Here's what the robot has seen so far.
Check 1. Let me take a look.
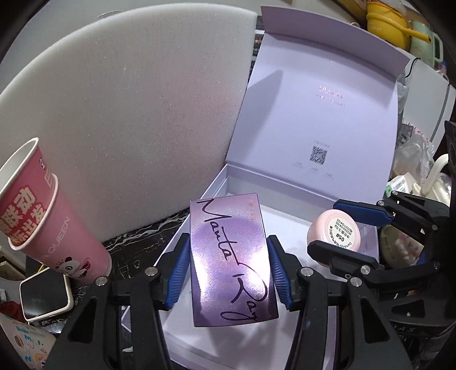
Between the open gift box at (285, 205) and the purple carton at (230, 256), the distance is 154 millimetres.
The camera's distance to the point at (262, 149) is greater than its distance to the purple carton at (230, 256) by 110 millimetres.
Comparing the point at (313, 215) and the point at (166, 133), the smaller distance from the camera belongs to the point at (166, 133).
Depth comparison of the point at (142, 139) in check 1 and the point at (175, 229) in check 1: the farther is the point at (175, 229) in check 1.
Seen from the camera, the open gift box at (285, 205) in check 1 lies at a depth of 232 millimetres.
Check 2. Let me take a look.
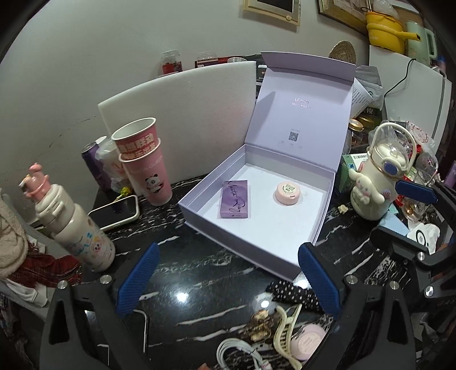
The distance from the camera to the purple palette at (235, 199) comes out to 334 millimetres.
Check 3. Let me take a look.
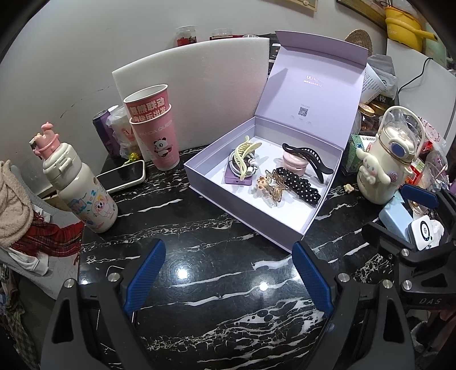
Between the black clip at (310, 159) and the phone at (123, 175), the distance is 403 millimetres.
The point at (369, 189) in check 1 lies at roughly 171 millimetres from the camera.
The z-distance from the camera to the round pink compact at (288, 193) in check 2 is 324 millimetres.
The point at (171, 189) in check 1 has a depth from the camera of 213 millimetres.
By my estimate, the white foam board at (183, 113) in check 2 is 319 millimetres from the camera.
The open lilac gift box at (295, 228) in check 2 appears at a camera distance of 295 millimetres.
